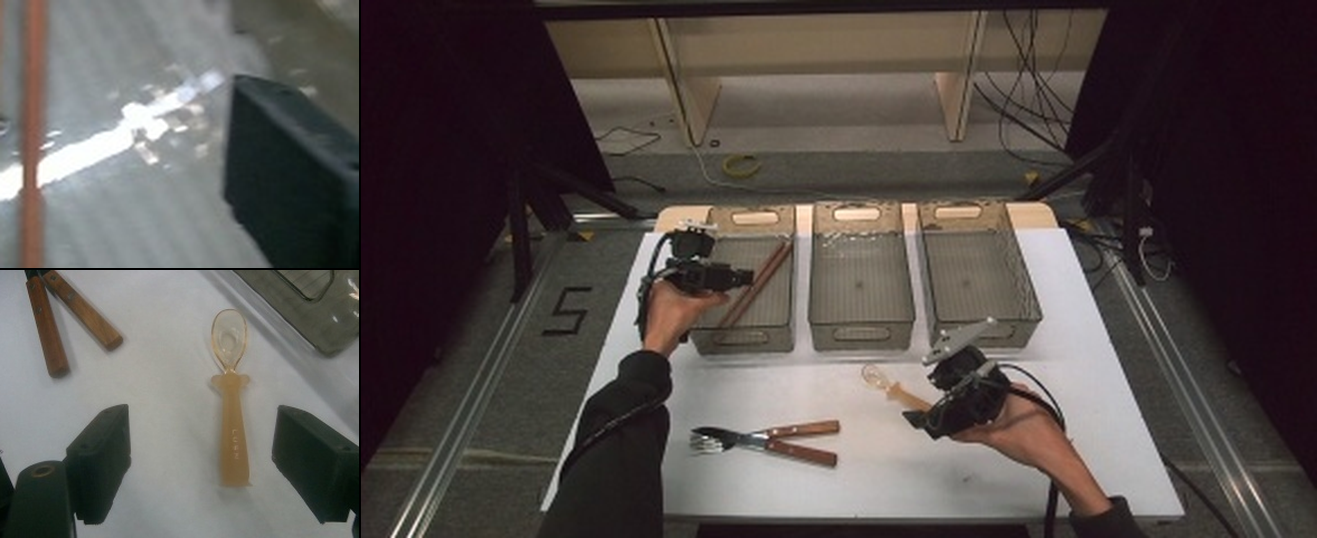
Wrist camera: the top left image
[INFO] depth reading for the chopsticks @ column 37, row 91: 19.2 cm
[INFO] point column 109, row 166 z distance from camera: 19.3 cm
[INFO] point column 316, row 45 depth (from camera): 24.2 cm
[INFO] real distance the chopsticks @ column 37, row 91 to point column 109, row 166: 3.6 cm
[INFO] point column 151, row 42 distance to camera: 21.7 cm
[INFO] distance point column 153, row 11 to point column 316, row 45: 6.9 cm
[INFO] point column 197, row 73 depth value: 21.9 cm
[INFO] Distance (point column 251, row 14, point column 197, row 73): 3.9 cm
